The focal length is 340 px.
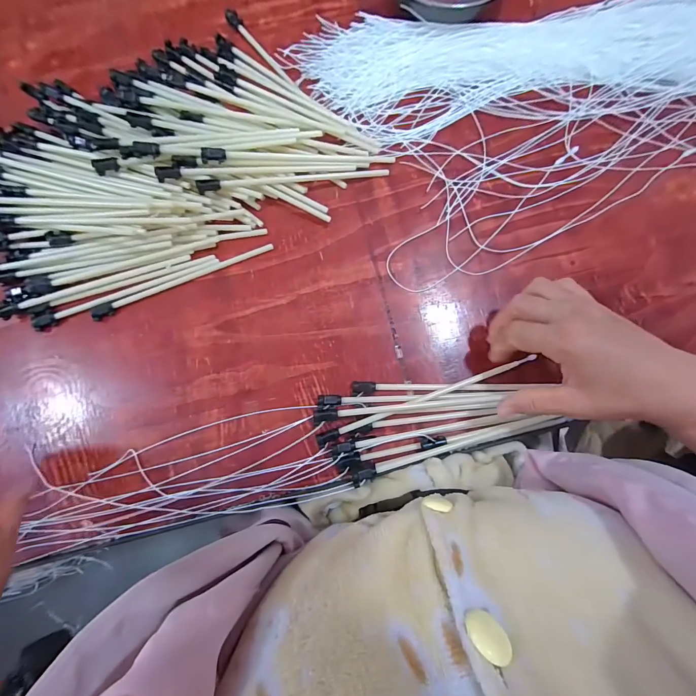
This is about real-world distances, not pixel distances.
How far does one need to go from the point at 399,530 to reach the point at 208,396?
0.743ft

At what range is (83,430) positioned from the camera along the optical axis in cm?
34.1

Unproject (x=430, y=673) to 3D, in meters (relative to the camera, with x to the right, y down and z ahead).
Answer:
(0.037, 0.145, 0.150)

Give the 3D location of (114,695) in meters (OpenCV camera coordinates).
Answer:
(-0.091, 0.135, 0.131)

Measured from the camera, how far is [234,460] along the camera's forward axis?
338mm

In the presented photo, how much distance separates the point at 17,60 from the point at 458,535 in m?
0.676

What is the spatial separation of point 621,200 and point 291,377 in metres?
0.396

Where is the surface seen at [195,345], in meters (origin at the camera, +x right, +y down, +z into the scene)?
(-0.158, -0.003, 0.351)

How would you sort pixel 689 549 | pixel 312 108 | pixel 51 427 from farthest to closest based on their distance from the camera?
pixel 312 108 → pixel 51 427 → pixel 689 549

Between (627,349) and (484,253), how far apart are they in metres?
0.169

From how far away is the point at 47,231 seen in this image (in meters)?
0.347

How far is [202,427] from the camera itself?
33.7 centimetres

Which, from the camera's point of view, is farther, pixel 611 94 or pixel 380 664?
pixel 611 94

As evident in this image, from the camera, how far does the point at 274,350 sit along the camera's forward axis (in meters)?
0.351

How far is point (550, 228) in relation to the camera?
0.359 meters

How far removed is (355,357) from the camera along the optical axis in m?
0.347

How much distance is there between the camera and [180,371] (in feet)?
1.139

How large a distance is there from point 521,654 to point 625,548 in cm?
7.9

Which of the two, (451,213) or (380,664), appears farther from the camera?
(451,213)

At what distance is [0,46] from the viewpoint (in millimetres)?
407

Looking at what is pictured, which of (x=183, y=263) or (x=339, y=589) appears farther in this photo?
(x=183, y=263)

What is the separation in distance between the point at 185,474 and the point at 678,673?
0.357m

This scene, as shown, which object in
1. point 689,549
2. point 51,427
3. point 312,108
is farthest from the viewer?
point 312,108
